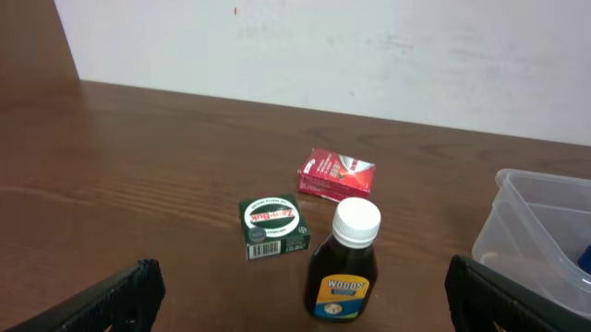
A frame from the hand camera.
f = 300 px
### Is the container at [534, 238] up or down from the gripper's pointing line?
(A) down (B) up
A

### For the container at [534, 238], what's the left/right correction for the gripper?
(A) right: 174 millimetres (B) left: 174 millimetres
A

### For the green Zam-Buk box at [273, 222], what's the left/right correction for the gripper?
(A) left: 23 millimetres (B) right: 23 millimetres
A

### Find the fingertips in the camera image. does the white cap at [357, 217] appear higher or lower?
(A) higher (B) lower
A

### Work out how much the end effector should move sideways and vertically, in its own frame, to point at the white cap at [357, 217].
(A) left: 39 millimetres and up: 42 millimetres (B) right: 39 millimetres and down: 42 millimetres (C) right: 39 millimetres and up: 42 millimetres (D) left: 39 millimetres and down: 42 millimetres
B

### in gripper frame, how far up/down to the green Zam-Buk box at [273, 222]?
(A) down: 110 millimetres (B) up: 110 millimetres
A

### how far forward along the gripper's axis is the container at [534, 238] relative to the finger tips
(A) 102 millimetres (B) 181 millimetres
A

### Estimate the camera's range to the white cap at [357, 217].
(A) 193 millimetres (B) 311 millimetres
A

